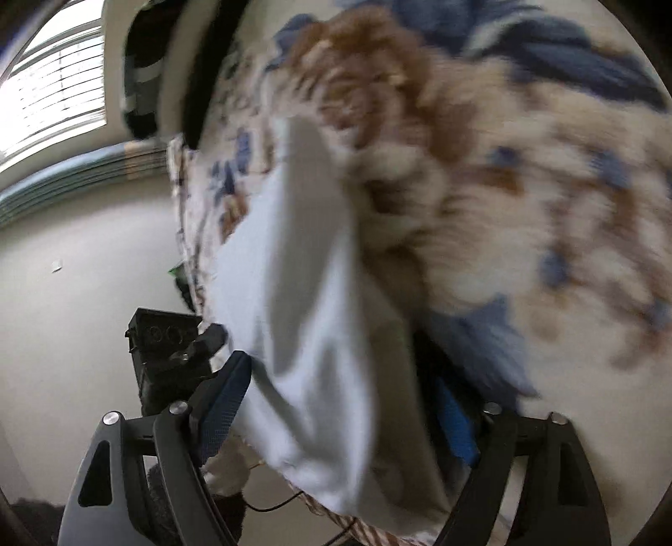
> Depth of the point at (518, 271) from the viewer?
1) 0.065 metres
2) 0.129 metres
1
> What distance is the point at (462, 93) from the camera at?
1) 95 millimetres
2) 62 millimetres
2
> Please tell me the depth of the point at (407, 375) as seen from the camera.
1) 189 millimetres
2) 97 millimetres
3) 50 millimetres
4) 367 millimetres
2
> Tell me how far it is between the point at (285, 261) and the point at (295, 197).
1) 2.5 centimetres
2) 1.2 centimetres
1
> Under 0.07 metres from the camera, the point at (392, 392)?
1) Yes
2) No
2
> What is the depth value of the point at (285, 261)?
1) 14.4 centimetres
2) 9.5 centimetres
2
